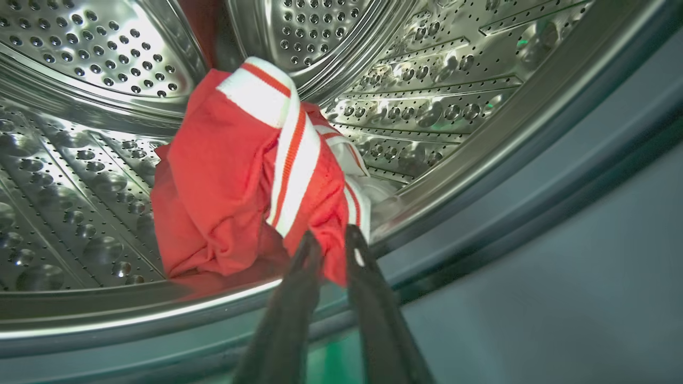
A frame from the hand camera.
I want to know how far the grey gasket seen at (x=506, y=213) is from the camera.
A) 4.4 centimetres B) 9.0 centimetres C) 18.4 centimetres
B
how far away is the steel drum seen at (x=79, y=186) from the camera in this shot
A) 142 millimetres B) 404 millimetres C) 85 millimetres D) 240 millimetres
D
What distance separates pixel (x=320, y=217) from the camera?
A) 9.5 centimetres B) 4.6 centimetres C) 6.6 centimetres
A
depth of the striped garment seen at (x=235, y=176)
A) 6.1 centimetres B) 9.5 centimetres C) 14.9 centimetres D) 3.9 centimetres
B
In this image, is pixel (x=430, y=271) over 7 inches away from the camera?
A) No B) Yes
A
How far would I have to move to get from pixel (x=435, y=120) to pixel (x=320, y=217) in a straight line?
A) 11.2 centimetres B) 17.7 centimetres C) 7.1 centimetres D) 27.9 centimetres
B
